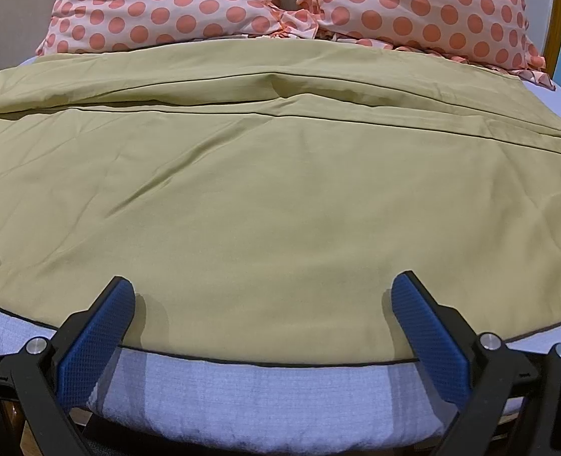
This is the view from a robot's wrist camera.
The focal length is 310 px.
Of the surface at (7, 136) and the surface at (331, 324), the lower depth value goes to the surface at (331, 324).
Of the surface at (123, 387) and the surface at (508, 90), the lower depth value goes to the surface at (123, 387).
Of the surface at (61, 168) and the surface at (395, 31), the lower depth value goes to the surface at (61, 168).
